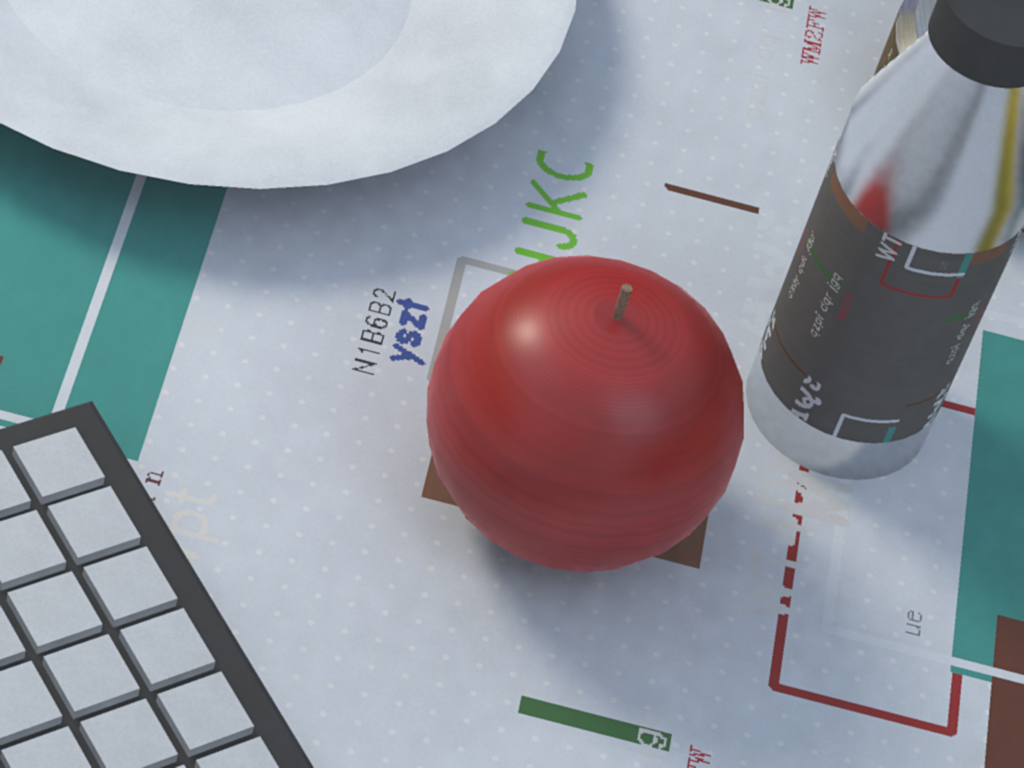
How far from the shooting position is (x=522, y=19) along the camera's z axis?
2.918 ft

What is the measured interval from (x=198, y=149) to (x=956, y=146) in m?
0.206

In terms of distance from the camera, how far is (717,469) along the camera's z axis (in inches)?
29.81

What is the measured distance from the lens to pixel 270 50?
2.889 feet

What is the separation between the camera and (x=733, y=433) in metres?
0.760

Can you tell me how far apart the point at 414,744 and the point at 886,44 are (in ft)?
0.894

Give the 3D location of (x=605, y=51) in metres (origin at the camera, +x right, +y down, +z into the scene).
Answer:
(0.026, -0.094, 0.912)

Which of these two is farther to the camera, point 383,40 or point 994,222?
point 383,40

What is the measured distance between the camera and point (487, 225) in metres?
0.859

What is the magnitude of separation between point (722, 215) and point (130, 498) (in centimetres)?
20.3

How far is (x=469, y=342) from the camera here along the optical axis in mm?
756

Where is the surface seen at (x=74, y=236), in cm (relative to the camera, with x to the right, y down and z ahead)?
(-11.2, -3.8, 82.8)

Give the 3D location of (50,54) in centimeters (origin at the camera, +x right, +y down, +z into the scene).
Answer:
(-12.3, -8.8, 86.2)

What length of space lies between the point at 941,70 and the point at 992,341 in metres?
0.145

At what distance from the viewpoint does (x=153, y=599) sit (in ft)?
2.423

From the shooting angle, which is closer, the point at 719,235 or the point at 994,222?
the point at 994,222

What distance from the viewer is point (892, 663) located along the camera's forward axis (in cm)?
79.0

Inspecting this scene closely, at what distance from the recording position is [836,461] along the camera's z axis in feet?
2.694

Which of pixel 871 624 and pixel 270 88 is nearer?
pixel 871 624

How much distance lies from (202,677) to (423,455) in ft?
0.328
